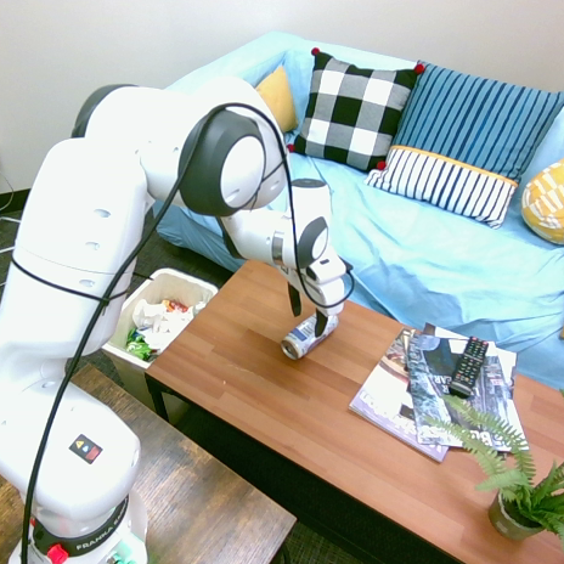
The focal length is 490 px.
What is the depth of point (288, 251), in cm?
84.0
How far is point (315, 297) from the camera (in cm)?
99.0
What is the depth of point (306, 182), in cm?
88.8
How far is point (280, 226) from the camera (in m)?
0.846
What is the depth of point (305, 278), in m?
1.008
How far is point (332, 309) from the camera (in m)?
0.955
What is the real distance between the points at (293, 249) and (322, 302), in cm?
17.9
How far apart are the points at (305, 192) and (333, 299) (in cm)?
21.7
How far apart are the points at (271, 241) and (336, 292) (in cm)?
18.3
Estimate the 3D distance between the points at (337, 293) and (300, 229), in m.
0.179
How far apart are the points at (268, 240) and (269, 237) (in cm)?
0.5
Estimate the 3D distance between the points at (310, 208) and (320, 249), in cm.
7.5
